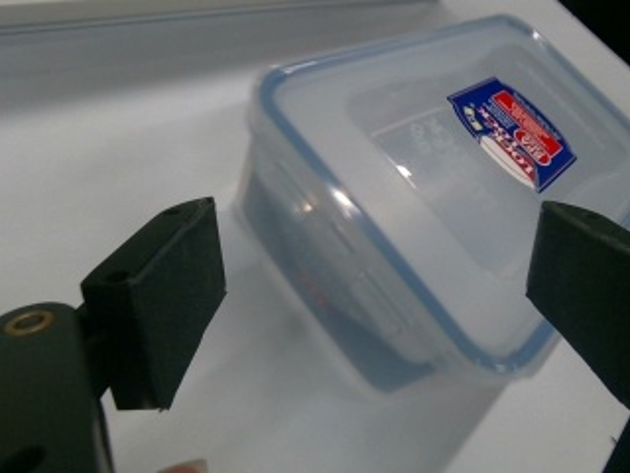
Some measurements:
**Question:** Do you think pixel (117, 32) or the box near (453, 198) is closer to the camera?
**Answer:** Pretty sure it's the box near (453, 198).

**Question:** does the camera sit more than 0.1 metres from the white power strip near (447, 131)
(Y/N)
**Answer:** I don't see a white power strip.

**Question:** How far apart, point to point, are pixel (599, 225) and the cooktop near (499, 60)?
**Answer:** This photo doesn't show any cooktop.

